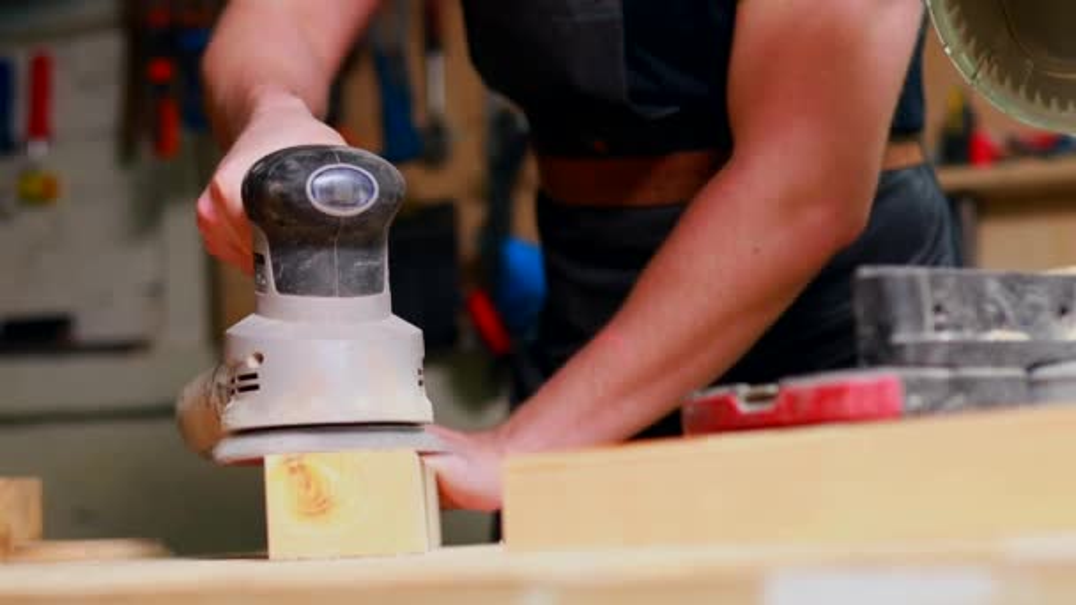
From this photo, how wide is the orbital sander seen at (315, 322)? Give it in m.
Close to 0.106 m.
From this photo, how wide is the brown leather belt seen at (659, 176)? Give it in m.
Close to 0.036 m.
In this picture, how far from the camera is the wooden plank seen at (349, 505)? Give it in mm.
About 1361 mm from the camera.
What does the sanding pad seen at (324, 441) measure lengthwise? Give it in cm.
I'd put the sanding pad seen at (324, 441) at 12.6 cm.
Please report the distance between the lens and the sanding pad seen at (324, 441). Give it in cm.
Somewhere near 141.7 cm.
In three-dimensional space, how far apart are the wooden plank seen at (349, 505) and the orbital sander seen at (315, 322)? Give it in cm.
That's roughly 13.4 cm.
